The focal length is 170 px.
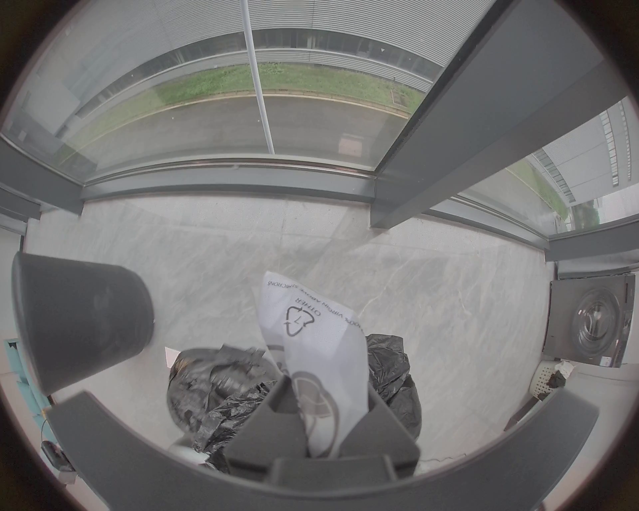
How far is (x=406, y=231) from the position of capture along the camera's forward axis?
0.530 m

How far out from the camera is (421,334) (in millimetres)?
501

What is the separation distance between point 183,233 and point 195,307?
238mm

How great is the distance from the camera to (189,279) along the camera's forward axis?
1.474ft

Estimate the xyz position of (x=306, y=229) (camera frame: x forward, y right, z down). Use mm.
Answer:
(502, -38, -75)

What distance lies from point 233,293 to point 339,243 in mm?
343

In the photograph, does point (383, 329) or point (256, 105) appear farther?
point (383, 329)

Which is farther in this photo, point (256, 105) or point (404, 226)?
point (404, 226)

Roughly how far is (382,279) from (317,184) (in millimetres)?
343

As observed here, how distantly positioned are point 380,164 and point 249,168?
0.375 meters

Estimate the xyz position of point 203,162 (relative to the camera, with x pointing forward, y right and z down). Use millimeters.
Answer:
(440, -366, -291)

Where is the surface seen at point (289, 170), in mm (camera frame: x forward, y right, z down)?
(463, -87, -243)

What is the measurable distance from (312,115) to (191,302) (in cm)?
59.1

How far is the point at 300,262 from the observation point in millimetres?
491

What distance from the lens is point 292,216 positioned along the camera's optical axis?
1.644 feet

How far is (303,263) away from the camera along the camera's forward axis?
491 mm

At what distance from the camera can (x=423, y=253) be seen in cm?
52.8

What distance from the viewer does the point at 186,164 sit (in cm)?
43.5

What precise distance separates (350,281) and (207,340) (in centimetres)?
47.3

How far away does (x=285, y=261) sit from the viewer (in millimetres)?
487

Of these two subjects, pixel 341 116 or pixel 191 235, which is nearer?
pixel 341 116
